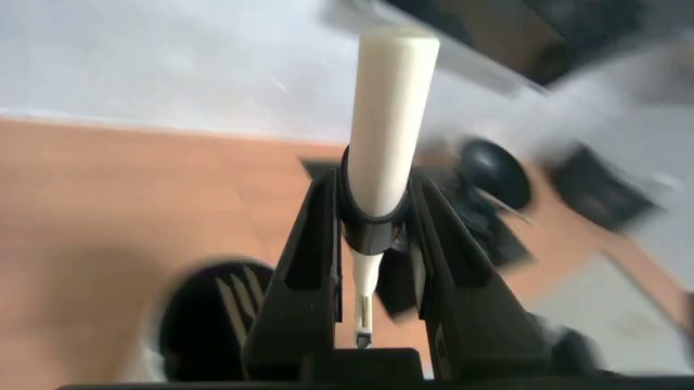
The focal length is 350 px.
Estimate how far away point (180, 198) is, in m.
0.55
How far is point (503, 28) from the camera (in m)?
0.72
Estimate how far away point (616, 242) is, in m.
1.41
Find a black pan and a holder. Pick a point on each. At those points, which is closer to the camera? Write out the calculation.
Black pan: pixel (493, 173), depth ~ 107.6 cm
Holder: pixel (202, 326), depth ~ 27.5 cm
Comparison: 27.5 < 107.6
Closer: holder
